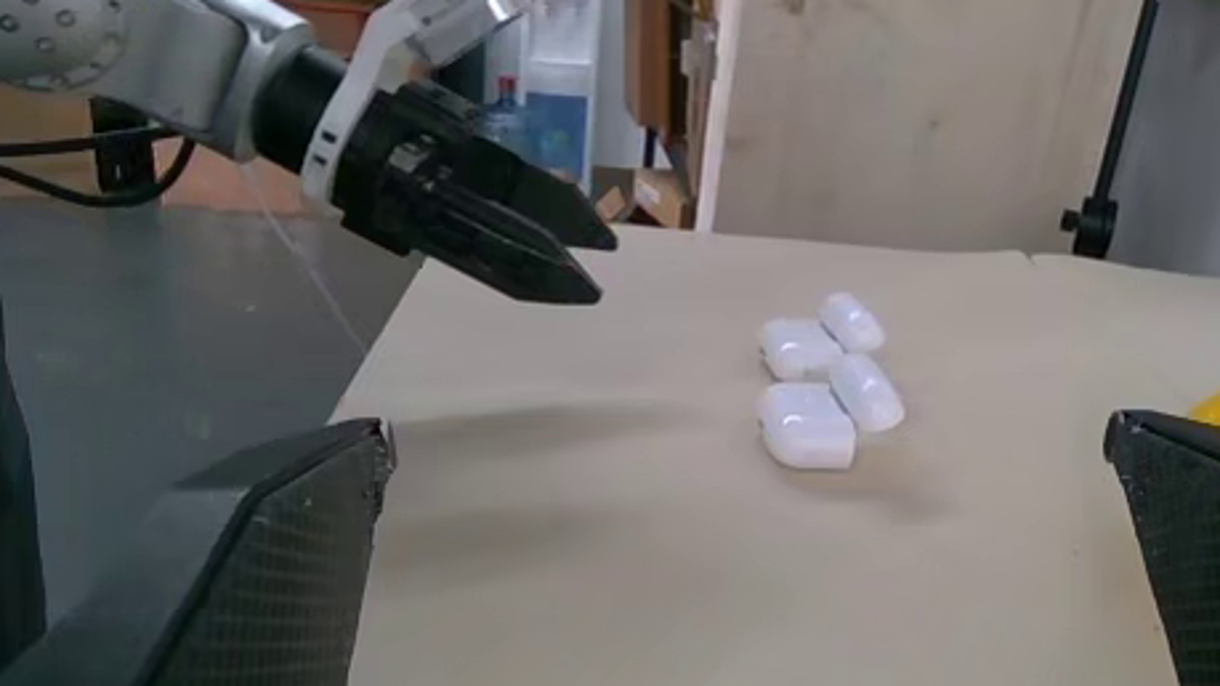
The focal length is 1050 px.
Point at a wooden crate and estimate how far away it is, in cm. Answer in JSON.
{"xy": [936, 51], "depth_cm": 99.2}
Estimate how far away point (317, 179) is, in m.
0.366
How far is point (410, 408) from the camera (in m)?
0.426
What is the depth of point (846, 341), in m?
0.498
